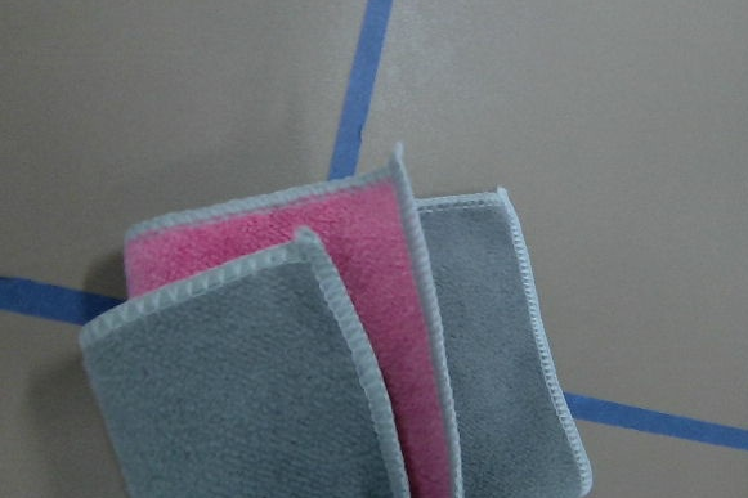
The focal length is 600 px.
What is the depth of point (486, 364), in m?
0.221
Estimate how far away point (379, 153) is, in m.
0.234
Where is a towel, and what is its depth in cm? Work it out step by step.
Pixel: (236, 378)
Edge pixels: (123, 468), (381, 378)
Size in the image = sqrt((381 - 123)^2 + (468 - 378)^2) = 273 px
True size: about 8.0 cm
Depth = focal length * true size / size in the image = 600 * 8.0 / 273 = 17.6 cm
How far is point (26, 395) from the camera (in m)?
0.173
